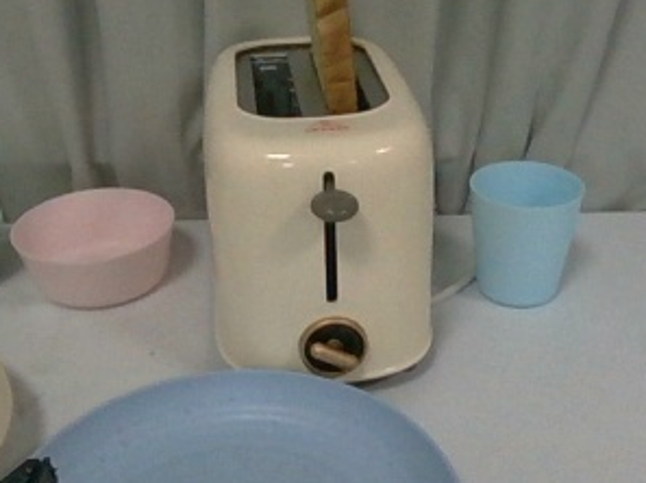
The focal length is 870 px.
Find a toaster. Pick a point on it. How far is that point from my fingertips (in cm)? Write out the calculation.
Where the fingertips would meet: at (371, 464), depth: about 10.0 cm
Toaster: at (318, 194), depth: about 45.4 cm
Forward = object depth - fingertip depth = 45.4 - 10.0 = 35.4 cm
Right of the fingertips: about 0.0 cm
Down from the fingertips: about -6.2 cm
Distance = sqrt(forward^2 + right^2 + down^2) = sqrt(35.4^2 + 0.0^2 + (-6.2)^2) = 35.9 cm
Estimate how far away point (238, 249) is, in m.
0.486
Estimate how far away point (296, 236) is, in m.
0.472
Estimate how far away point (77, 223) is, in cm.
66.9
